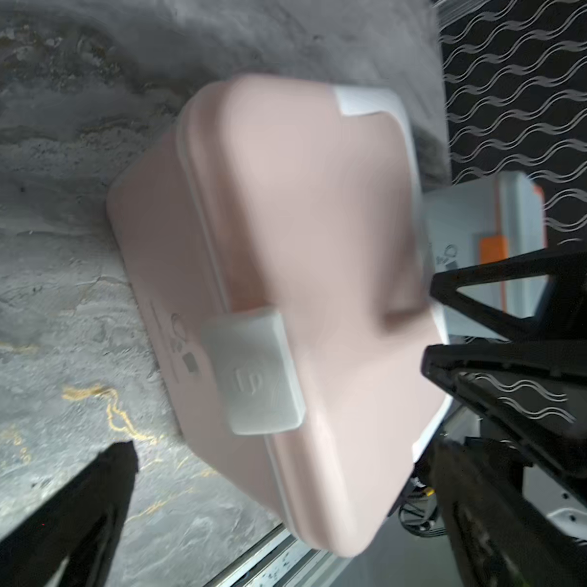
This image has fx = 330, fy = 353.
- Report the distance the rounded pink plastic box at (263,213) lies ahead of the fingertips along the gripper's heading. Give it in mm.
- Roughly 64 mm.
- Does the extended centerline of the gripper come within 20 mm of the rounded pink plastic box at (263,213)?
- no
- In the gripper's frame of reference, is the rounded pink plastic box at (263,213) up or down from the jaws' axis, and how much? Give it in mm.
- Up: 51 mm.
